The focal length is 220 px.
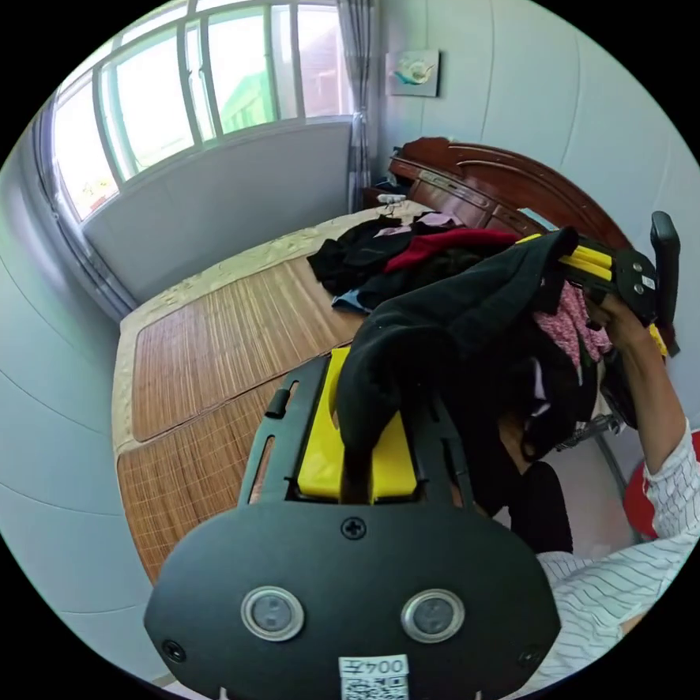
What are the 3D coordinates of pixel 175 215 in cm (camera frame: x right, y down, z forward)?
(-129.1, -99.7, 116.9)

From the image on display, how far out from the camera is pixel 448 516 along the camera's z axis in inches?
1.82

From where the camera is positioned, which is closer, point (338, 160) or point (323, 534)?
point (323, 534)

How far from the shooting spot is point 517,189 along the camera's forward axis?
3.241 feet

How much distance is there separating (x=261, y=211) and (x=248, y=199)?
0.16m

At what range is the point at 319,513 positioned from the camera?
0.159 ft

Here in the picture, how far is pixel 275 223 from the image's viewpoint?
5.537ft

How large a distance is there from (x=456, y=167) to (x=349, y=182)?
3.251 feet

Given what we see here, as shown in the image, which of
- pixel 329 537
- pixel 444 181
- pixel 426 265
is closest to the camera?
pixel 329 537

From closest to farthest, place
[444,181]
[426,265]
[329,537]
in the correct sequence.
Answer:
[329,537]
[426,265]
[444,181]

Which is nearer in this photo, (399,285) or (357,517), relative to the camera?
(357,517)

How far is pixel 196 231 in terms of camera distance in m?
1.35

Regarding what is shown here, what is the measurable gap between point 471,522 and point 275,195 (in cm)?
209.5

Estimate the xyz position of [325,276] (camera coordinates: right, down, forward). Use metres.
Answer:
(-0.127, -0.372, 1.086)

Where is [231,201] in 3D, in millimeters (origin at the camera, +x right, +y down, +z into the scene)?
(-919, -1152, 1364)

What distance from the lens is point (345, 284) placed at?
40.06 inches

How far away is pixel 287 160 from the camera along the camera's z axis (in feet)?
4.49

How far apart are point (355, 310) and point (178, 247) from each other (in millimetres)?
1554

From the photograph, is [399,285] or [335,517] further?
[399,285]

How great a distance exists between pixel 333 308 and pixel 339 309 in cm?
2.7

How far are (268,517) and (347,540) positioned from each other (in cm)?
2.1

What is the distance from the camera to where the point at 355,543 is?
1.66 inches

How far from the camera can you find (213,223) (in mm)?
1396
